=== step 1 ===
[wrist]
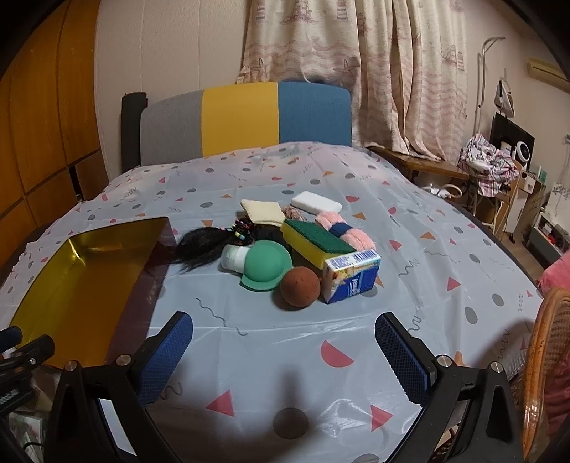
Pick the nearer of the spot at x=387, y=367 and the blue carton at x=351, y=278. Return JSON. {"result": "spot at x=387, y=367"}
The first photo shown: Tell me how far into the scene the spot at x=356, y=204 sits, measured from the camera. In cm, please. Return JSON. {"result_cm": 47.4}
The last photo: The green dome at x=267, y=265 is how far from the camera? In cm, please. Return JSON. {"result_cm": 27.8}
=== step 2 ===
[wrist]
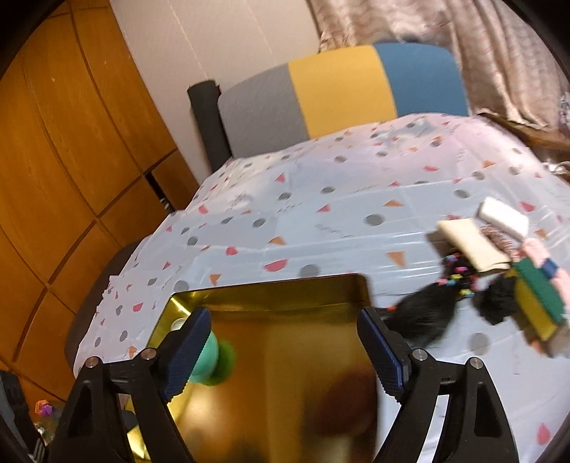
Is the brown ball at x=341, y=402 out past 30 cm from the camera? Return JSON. {"result": false}
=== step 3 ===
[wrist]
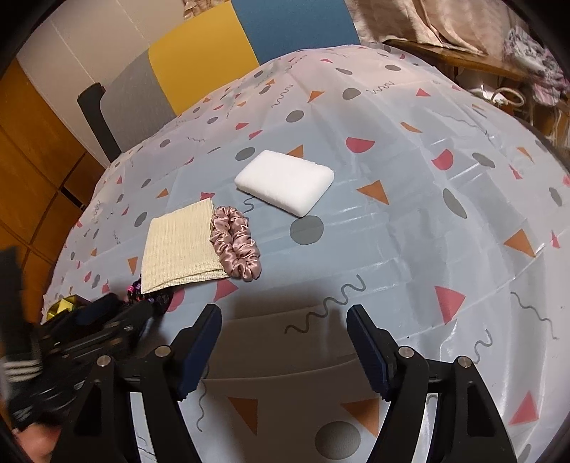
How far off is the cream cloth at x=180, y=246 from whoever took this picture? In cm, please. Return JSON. {"result_cm": 19.5}
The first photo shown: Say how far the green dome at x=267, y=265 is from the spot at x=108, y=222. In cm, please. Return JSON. {"result_cm": 45.6}
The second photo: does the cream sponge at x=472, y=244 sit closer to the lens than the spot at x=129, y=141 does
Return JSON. {"result": true}
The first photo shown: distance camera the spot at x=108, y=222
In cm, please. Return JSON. {"result_cm": 42.3}
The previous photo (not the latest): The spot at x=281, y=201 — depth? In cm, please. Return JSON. {"result_cm": 48.5}
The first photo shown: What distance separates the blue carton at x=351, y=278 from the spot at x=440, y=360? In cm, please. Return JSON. {"result_cm": 18.9}
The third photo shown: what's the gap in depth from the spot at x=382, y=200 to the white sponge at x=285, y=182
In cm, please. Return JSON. {"result_cm": 2.8}
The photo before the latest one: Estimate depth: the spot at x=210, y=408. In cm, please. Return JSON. {"result_cm": 19.7}
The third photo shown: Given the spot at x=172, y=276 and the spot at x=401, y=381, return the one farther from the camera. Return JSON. {"result": "spot at x=172, y=276"}
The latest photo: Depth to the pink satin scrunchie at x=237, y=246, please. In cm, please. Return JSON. {"result_cm": 18.3}
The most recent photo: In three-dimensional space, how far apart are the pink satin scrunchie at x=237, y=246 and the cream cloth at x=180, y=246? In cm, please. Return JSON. {"result_cm": 6.2}
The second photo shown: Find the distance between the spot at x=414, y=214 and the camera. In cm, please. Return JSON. {"result_cm": 31.1}
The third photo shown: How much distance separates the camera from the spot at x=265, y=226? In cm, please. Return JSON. {"result_cm": 20.9}
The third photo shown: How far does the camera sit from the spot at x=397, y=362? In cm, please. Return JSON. {"result_cm": 6.8}
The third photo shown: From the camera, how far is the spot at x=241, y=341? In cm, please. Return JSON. {"result_cm": 16.0}
